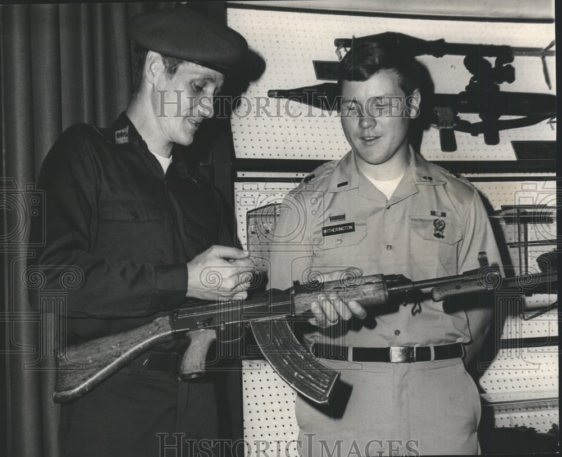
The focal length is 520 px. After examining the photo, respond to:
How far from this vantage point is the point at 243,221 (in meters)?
1.56

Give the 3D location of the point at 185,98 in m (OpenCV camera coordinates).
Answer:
(-0.23, -0.31, 1.26)

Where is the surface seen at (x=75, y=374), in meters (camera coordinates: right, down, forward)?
(-0.43, 0.31, 1.09)

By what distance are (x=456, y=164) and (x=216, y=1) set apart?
0.89m

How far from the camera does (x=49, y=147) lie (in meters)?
1.43

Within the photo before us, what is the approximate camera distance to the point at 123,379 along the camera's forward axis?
3.77 ft

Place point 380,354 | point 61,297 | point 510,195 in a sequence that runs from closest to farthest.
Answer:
1. point 61,297
2. point 380,354
3. point 510,195

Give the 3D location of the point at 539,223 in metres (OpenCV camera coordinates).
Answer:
(0.83, -0.02, 1.67)

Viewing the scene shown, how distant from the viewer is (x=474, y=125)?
1692mm

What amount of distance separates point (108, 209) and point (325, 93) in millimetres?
766

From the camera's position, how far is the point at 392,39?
5.11 feet

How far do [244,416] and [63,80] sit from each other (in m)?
1.08

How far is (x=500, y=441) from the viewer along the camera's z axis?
1.57m

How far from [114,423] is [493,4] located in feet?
5.26

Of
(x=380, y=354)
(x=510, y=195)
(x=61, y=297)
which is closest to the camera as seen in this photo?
(x=61, y=297)

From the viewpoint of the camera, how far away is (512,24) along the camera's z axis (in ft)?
5.64

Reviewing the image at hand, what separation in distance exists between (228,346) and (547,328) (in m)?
1.05

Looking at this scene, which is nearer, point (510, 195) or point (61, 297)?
point (61, 297)

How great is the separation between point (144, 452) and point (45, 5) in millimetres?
1201

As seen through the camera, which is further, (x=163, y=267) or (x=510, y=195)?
(x=510, y=195)

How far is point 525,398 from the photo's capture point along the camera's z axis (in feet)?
5.40

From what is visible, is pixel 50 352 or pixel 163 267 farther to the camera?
pixel 50 352

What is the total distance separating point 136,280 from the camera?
1.12m
